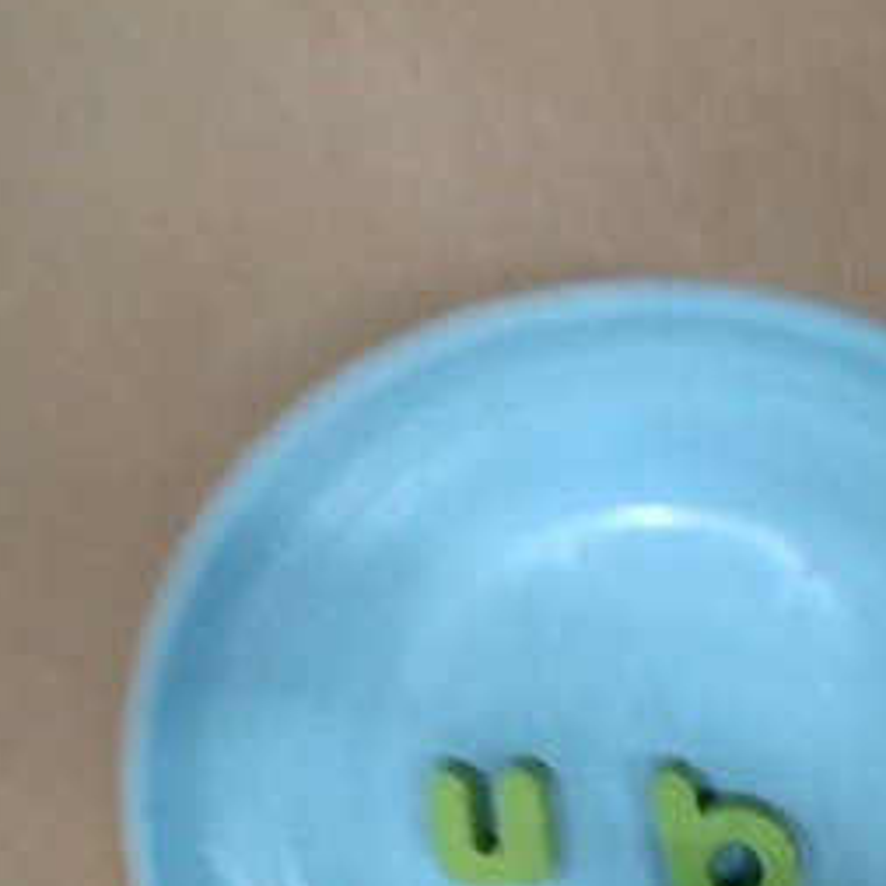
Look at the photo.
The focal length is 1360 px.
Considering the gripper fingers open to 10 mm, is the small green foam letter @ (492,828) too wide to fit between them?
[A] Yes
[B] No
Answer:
A
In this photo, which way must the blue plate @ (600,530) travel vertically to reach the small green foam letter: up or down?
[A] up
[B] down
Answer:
B
